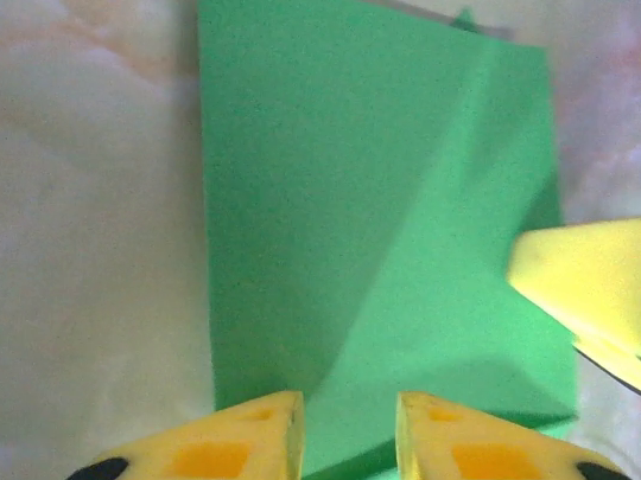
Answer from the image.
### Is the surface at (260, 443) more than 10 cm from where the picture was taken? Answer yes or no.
no

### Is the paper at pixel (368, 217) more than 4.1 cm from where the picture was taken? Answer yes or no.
yes

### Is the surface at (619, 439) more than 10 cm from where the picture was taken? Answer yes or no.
yes

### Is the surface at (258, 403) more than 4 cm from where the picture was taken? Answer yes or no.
yes

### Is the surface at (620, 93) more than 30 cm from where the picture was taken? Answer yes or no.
no

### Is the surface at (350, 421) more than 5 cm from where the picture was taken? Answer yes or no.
yes

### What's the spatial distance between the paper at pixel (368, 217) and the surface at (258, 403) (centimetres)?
4.3

